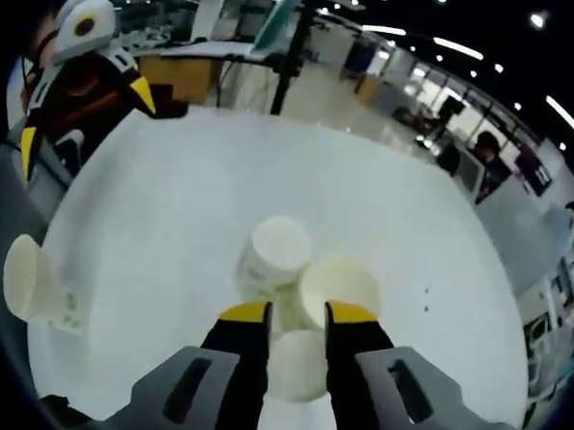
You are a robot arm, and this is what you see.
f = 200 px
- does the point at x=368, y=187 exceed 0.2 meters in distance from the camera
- yes
